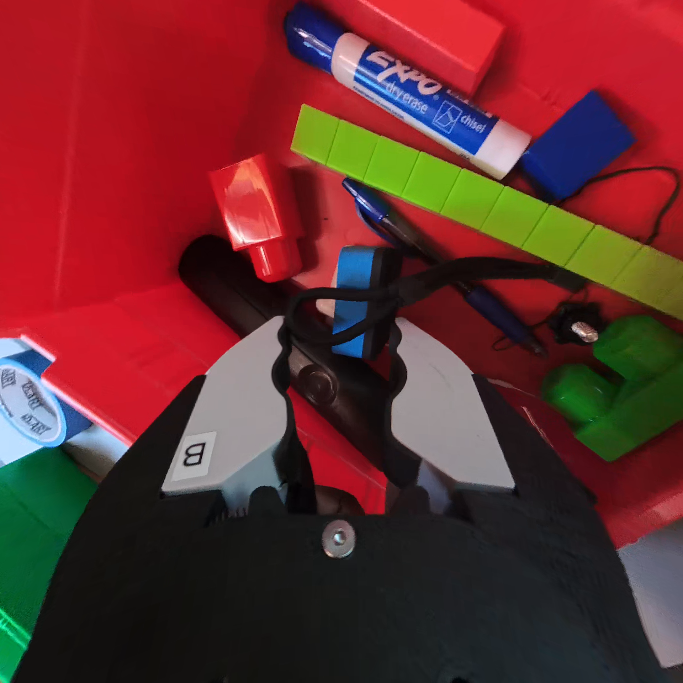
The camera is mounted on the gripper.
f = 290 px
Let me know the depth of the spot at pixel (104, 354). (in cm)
Roughly 13.7 cm
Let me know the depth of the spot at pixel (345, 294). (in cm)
Roughly 11.9 cm
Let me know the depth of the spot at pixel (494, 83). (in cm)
Roughly 12.7 cm
